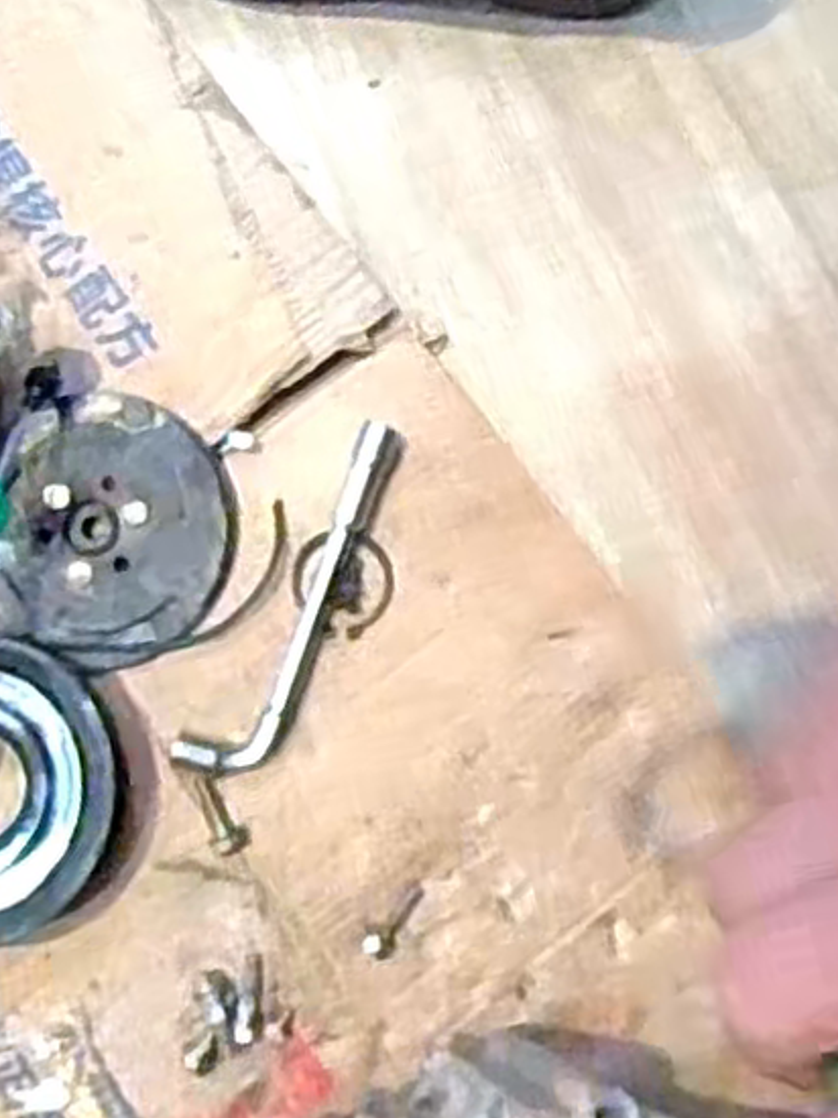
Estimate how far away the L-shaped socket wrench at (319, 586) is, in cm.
50.7
